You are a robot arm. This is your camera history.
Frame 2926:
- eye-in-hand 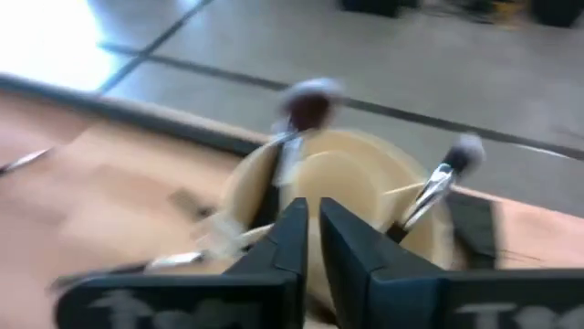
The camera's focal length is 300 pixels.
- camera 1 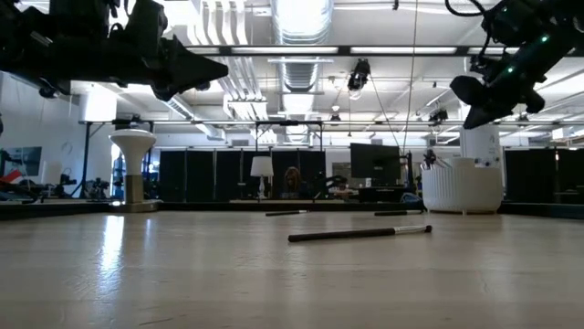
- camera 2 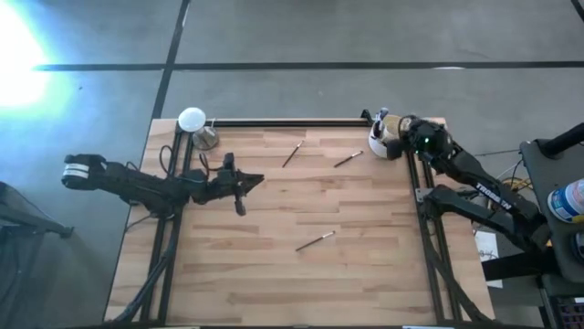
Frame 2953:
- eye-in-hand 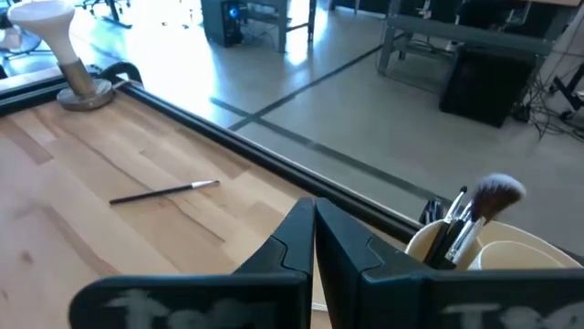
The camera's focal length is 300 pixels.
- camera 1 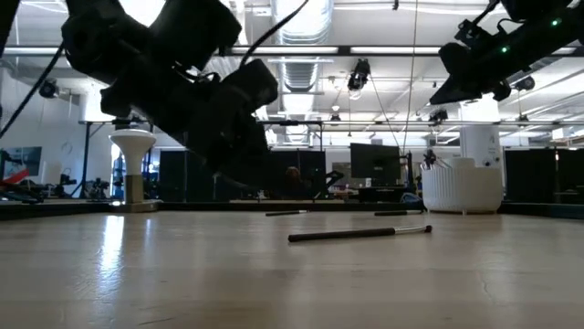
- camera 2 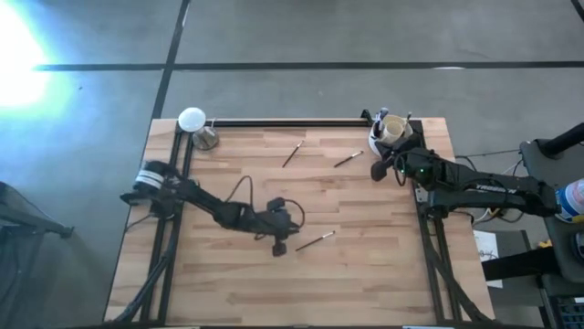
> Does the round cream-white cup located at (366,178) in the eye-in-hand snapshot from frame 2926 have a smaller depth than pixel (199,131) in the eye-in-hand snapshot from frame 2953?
Yep.
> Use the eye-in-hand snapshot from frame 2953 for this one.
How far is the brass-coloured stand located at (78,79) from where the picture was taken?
0.6m.
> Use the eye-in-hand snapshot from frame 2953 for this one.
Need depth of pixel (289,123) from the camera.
2.1m.
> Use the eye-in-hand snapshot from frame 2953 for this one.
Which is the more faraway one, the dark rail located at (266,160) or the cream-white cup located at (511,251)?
The dark rail.
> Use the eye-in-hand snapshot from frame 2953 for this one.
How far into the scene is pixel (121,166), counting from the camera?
0.4m.
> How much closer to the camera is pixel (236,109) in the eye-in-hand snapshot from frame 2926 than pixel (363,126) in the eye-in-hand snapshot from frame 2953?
0.5m.
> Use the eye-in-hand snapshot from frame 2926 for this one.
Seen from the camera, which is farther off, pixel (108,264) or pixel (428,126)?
Pixel (428,126).
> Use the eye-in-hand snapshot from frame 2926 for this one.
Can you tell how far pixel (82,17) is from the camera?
2.2m.
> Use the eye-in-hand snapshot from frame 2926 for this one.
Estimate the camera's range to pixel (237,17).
2.2m.
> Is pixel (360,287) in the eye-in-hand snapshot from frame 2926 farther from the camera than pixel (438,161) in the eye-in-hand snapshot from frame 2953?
Nope.
